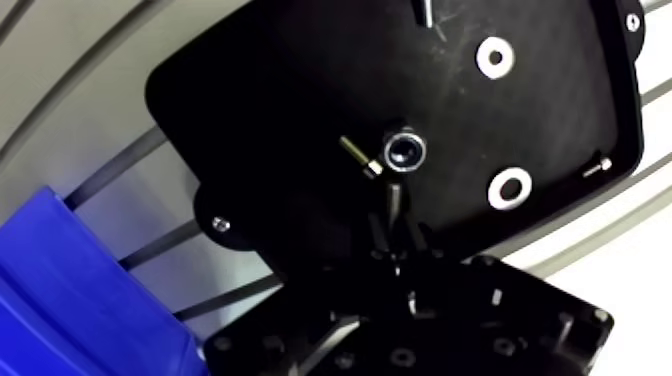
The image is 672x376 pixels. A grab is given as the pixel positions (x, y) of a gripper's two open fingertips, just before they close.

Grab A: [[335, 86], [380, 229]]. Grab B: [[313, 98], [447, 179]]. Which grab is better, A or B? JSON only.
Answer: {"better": "B", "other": "slips"}

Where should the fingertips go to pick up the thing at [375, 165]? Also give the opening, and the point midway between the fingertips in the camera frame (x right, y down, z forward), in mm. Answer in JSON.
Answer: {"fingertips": [[377, 80], [400, 217]], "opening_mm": 66, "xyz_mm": [30, -16, 163]}

